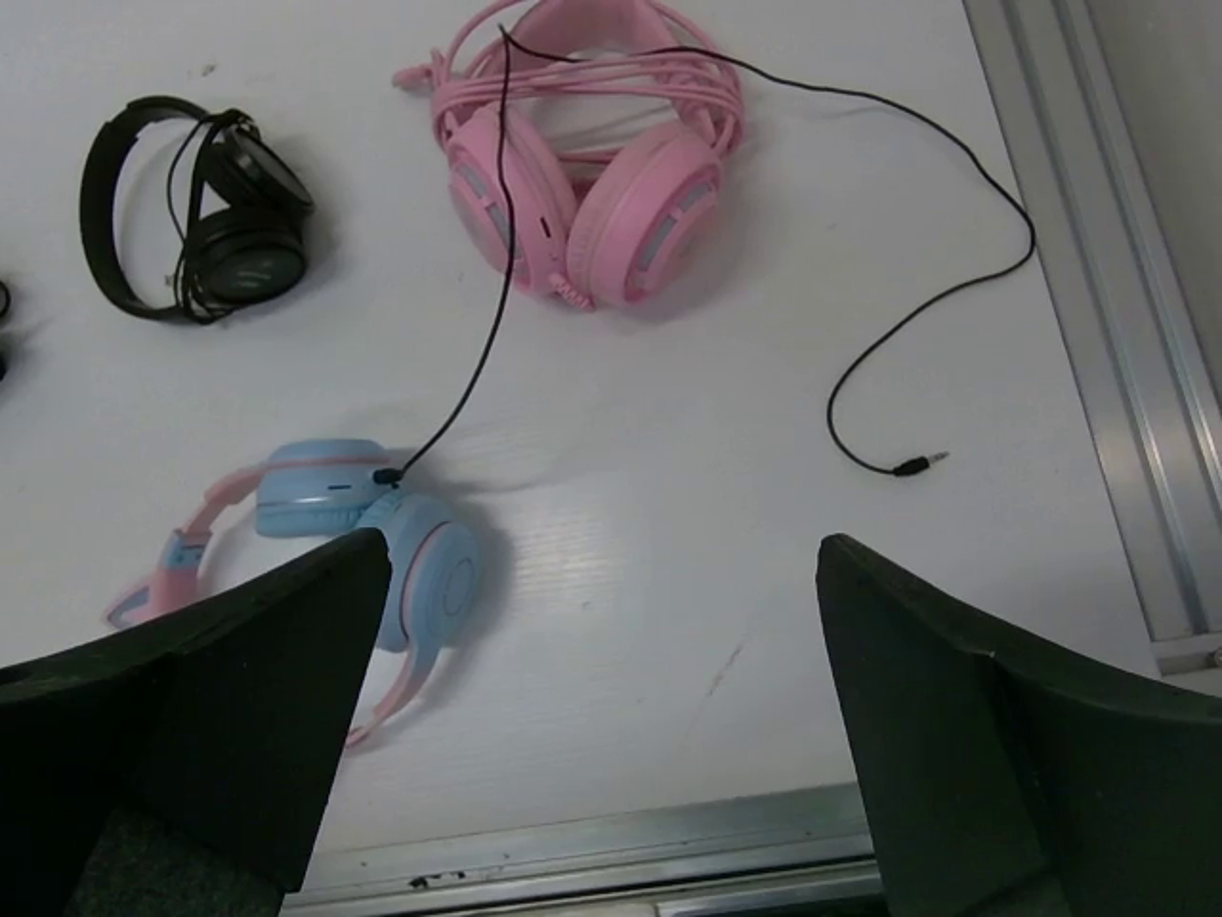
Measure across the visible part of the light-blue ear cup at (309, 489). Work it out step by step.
Real span ≈ 7.2 cm
Endpoints: (258, 489), (388, 489)
Apparent span = 388 - 258 = 130 px
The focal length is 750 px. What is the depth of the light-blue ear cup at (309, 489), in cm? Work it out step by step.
Depth = focal length × real span / apparent span = 750 × 7.2 / 130 = 41.5 cm
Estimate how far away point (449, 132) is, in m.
0.45
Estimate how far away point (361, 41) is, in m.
0.53
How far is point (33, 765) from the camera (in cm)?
6.2
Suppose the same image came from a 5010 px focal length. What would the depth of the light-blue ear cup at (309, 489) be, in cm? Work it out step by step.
Depth = focal length × real span / apparent span = 5010 × 7.2 / 130 = 277.5 cm
